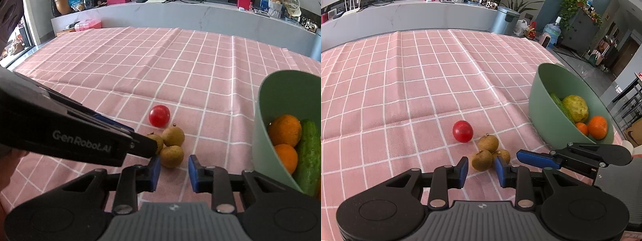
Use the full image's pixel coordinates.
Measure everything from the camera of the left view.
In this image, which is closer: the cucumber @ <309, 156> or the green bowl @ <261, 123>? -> Should be the green bowl.
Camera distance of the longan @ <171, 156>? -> Around 17.5cm.
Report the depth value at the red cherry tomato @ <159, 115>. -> Maybe 21.7cm.
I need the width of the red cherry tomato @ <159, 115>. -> Close to 2.8cm.
